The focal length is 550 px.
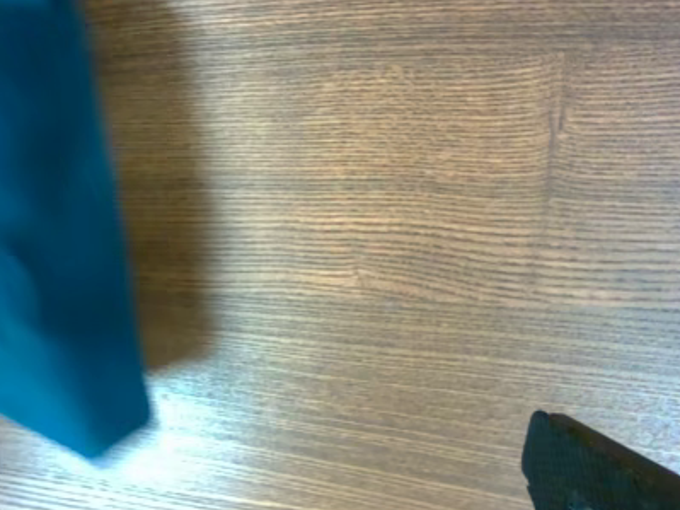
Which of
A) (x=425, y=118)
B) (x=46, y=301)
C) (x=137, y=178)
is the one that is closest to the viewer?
(x=46, y=301)

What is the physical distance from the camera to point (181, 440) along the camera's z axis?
295mm

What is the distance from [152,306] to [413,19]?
18.2 centimetres

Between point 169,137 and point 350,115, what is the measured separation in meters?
0.085

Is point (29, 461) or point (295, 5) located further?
point (29, 461)

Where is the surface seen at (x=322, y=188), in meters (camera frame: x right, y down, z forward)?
(-0.008, -0.030, 0.246)

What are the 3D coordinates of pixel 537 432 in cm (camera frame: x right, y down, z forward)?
(3.3, 3.0, 9.8)

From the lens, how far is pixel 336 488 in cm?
28.7

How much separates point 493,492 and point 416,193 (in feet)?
0.480

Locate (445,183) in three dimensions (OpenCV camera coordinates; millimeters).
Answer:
(43, -30, 238)

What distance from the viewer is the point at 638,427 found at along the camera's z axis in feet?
0.834

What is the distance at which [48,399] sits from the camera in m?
0.221

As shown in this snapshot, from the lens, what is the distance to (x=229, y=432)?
288 mm

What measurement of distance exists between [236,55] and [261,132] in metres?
0.035

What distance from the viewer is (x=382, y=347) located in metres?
0.262

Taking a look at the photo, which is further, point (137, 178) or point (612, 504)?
point (137, 178)

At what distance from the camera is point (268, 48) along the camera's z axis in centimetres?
23.3

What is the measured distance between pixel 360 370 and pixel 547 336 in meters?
0.083

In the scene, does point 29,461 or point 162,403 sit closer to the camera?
point 162,403

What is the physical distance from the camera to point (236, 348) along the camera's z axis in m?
0.274

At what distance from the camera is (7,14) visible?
0.189m

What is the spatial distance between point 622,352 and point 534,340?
34 millimetres

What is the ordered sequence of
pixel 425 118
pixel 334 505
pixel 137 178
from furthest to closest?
pixel 334 505 → pixel 137 178 → pixel 425 118
